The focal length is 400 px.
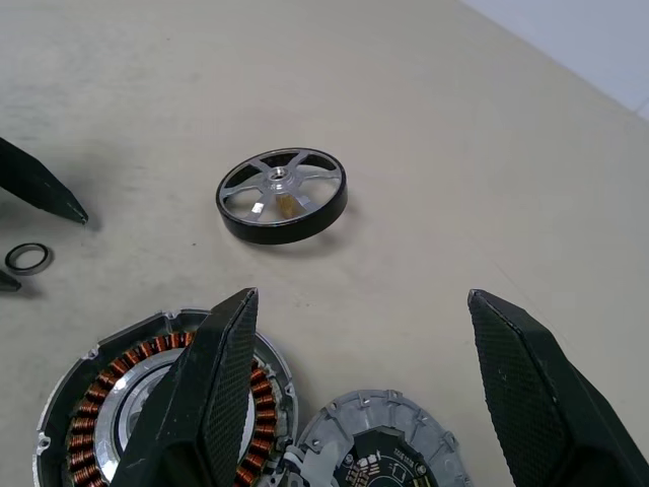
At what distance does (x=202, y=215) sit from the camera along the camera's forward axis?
9.30 inches

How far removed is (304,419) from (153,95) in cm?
28.1

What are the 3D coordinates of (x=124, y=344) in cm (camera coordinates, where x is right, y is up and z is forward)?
(-7.7, -4.0, 15.6)

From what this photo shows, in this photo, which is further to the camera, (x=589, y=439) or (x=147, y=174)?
(x=147, y=174)

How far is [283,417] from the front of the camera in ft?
0.476

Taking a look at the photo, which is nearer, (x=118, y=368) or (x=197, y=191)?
(x=118, y=368)

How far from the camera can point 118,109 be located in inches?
11.85

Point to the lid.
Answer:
(390, 446)

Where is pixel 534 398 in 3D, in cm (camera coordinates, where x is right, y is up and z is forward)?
(3.9, -2.8, 7.1)

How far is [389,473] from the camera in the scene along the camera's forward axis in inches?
5.07

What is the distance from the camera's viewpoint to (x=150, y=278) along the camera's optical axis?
203mm

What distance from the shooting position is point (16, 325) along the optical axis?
176 millimetres

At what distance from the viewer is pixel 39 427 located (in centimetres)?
14.1

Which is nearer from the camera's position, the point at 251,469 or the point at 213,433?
the point at 213,433

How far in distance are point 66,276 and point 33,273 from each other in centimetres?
1.6

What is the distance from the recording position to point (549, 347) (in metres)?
0.076

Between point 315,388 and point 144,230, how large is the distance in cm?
13.0
